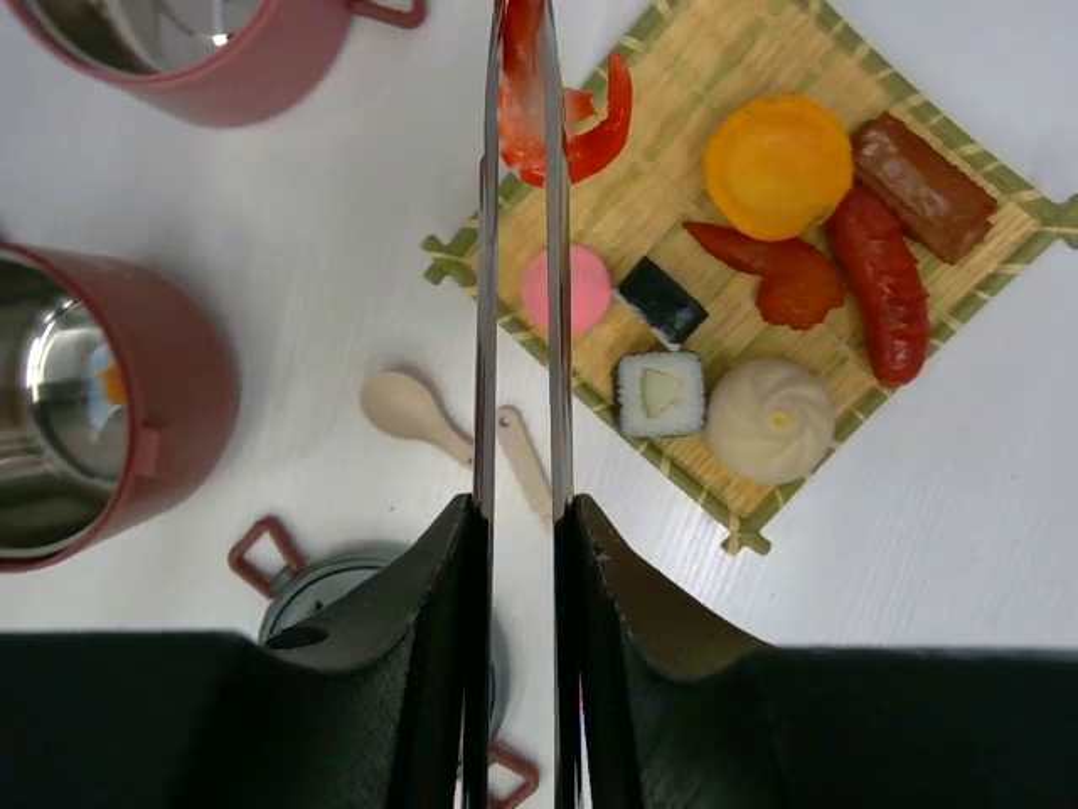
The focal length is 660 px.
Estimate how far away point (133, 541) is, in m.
0.382
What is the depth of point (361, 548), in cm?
36.8
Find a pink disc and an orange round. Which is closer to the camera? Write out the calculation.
Pink disc: at (593, 287), depth ≈ 32.3 cm
Orange round: at (780, 155), depth ≈ 29.3 cm
Comparison: 29.3 < 32.3
Answer: orange round
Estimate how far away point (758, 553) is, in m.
0.317
